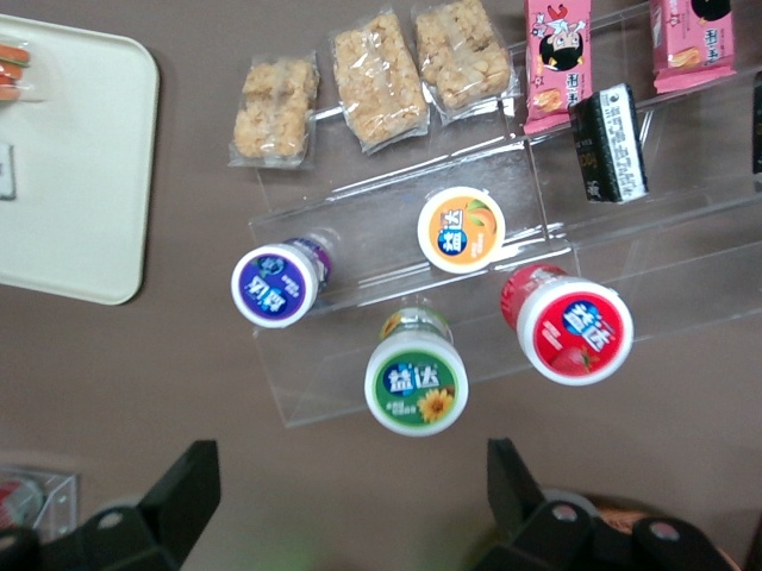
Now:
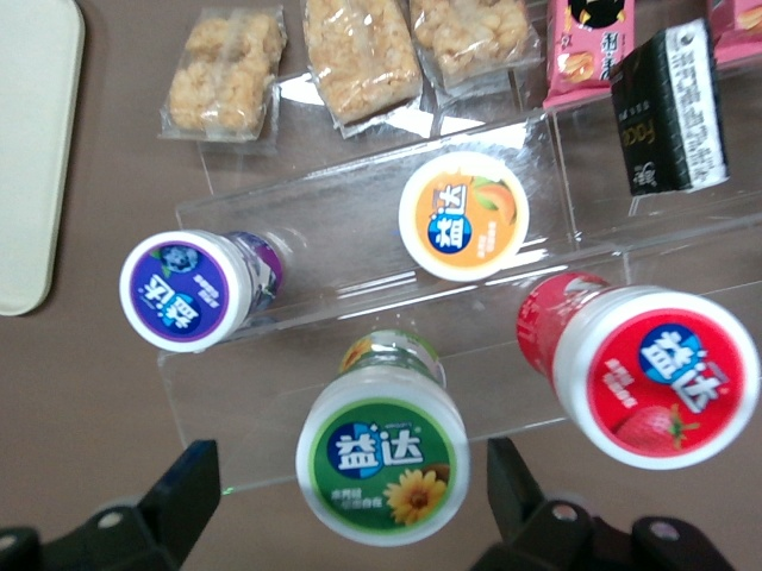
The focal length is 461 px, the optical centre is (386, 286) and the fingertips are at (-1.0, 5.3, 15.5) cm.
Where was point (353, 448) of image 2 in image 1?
[398, 379]
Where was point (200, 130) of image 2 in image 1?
[259, 157]
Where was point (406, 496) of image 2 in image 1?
[430, 405]
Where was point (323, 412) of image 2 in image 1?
[379, 359]
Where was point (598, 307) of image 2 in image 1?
[539, 292]
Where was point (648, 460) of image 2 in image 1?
[570, 380]
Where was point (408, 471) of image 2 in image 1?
[431, 391]
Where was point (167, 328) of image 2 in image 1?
[264, 312]
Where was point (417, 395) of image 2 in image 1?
[434, 347]
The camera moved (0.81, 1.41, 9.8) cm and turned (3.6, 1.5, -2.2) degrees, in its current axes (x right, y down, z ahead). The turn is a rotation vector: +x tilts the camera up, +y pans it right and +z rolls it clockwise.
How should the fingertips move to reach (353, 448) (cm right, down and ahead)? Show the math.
Same point in image 1: (398, 379)
Lens distortion: small
Without the rotation = (398, 379) rotated by (-3.6, -1.5, 2.2) degrees = (382, 410)
Disparity in y = 410 - 448 = -38 px
Pixels from centre = 410 - 286 = 124 px
Depth = (focal length · move down - pixels from centre · move ahead) / disparity = (461 · 1.41 - 124 · 9.8) / (-38) = (650.01 - 1215.2) / (-38) = -565.19 / (-38) = 14.9 cm
Right of the camera = (x - centre x) · depth / focal length = (353 - 386) · 14.9 / 461 = -1.1 cm
Down from the camera = (y - centre y) · depth / focal length = (448 - 286) · 14.9 / 461 = 5.2 cm
Offset = (right, down, depth) - fingertips = (-1.1, 5.2, 14.9) - (-1.0, 5.3, 15.5) = (-0.1, -0.1, -0.6) cm
Between the fingers? yes
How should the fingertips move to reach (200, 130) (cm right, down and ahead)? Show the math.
Same point in image 1: (259, 157)
Lens distortion: small
Without the rotation = (259, 157) rotated by (-3.6, -1.5, 2.2) degrees = (253, 182)
Disparity in x = 253 - 200 = 53 px
Pixels from centre = 253 - 386 = -133 px
Depth = (focal length · move right - pixels from centre · move ahead) / disparity = (461 · 0.81 - (-133) · 9.8) / 53 = (373.41 - (-1303.4)) / 53 = 1676.81 / 53 = 31.6 cm
Right of the camera ≈ -12.8 cm
Down from the camera ≈ -10.8 cm
Offset = (right, down, depth) - fingertips = (-12.8, -10.8, 31.6) - (-1.0, 5.3, 15.5) = (-11.8, -16.1, 16.1) cm
Between the fingers? no
